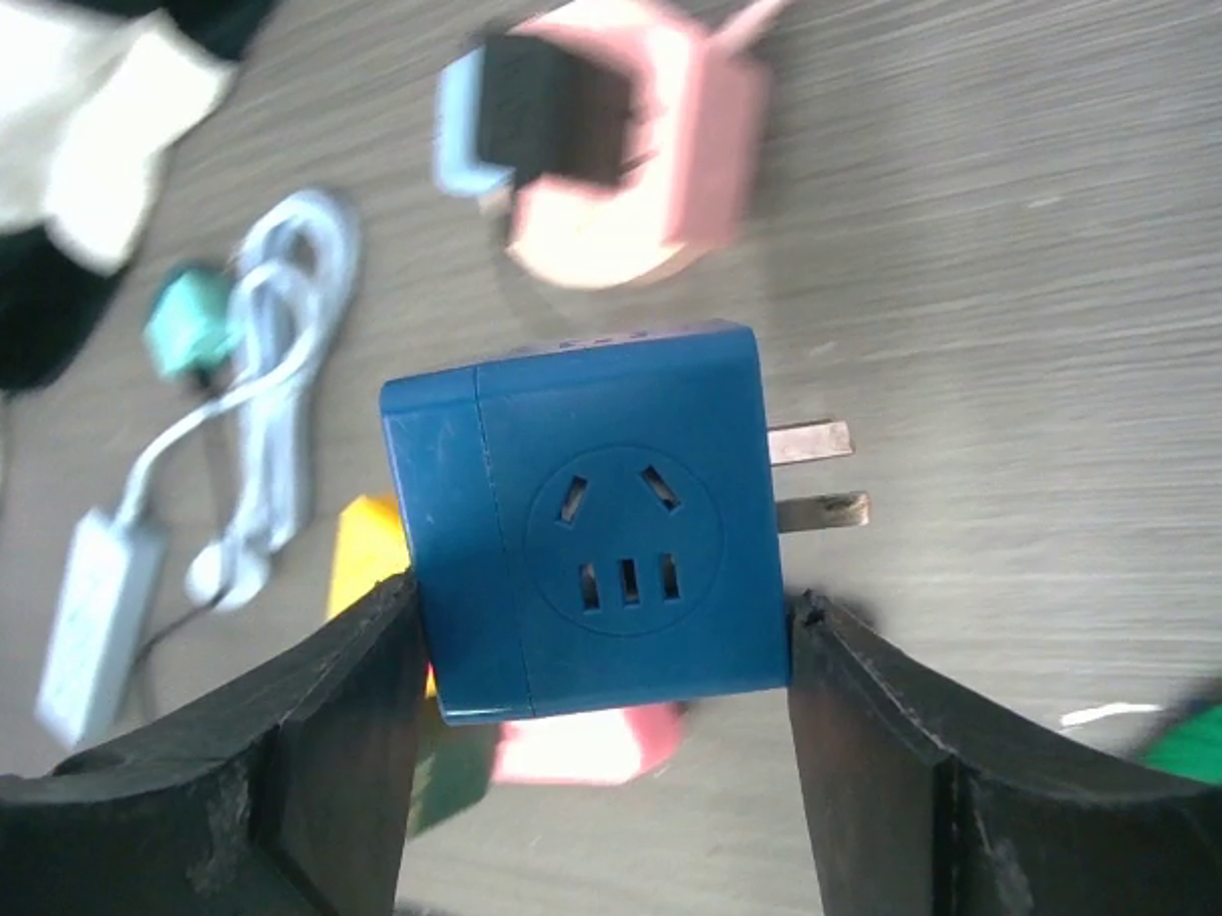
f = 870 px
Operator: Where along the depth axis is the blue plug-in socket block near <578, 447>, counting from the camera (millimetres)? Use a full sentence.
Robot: The z-distance from the camera to the blue plug-in socket block near <578, 447> is 131 millimetres.
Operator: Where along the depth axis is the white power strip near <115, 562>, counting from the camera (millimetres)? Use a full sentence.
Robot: The z-distance from the camera to the white power strip near <115, 562> is 513 millimetres.
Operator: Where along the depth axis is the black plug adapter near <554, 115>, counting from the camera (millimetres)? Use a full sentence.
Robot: The z-distance from the camera to the black plug adapter near <554, 115> is 211 millimetres.
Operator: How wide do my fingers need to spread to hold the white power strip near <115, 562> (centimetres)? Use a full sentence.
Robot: To fit around the white power strip near <115, 562>, the fingers should spread 5.4 centimetres.
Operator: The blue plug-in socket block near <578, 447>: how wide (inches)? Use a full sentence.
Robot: The width of the blue plug-in socket block near <578, 447> is 2.2 inches.
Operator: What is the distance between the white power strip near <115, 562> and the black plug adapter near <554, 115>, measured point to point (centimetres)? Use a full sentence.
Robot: Measured in 3D, the distance from the white power strip near <115, 562> to the black plug adapter near <554, 115> is 43.7 centimetres.
